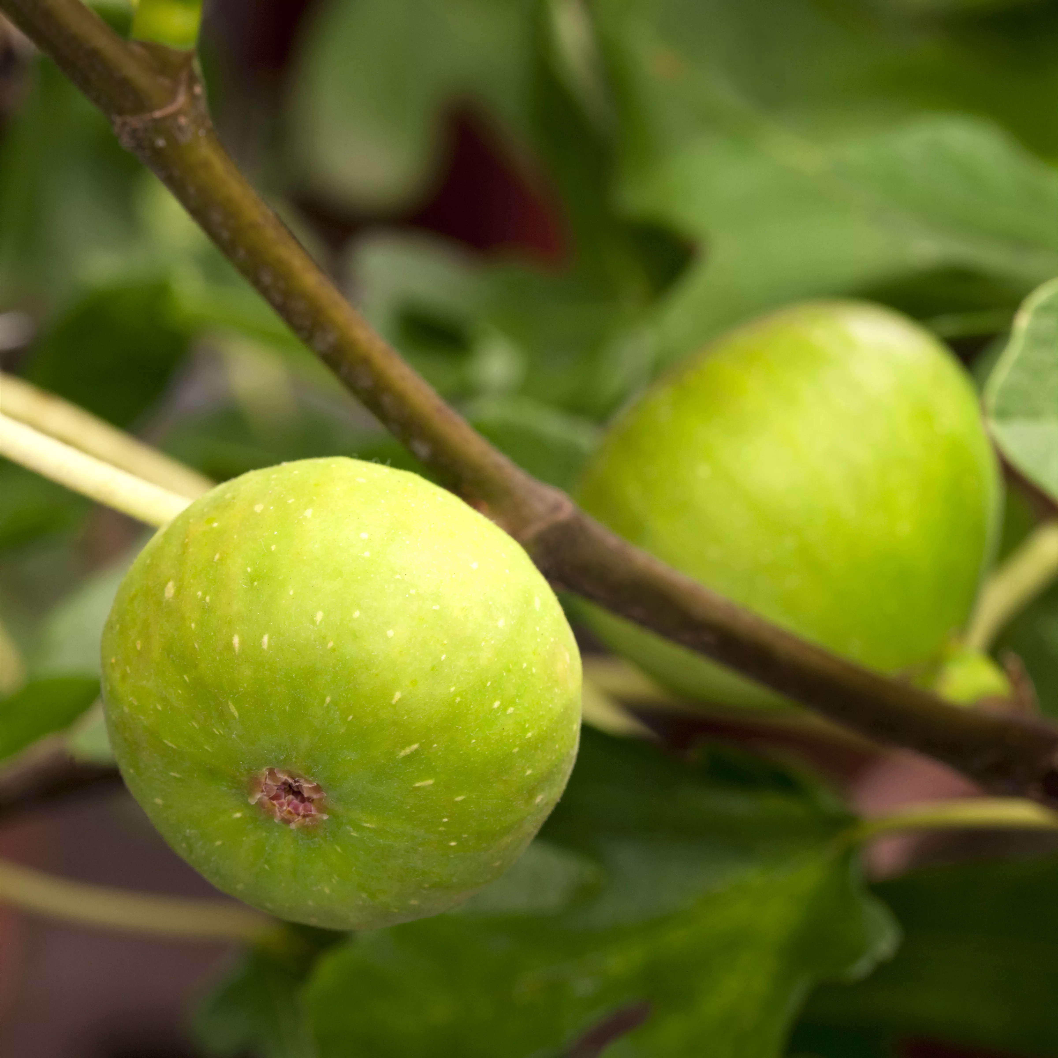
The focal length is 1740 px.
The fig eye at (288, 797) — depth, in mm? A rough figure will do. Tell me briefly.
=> Maybe 163 millimeters.
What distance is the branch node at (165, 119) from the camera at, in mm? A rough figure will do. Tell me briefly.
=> Around 172 millimeters.
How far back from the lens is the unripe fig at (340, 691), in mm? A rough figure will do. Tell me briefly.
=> Roughly 155 millimeters.
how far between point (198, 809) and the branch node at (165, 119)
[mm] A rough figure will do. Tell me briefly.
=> About 68 millimeters.
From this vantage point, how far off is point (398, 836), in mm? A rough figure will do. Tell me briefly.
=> 161 millimeters, roughly.
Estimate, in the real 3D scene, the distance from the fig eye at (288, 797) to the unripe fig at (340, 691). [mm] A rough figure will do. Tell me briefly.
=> Just about 14 millimeters.
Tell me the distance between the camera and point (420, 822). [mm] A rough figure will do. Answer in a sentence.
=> I'd say 160 millimeters.
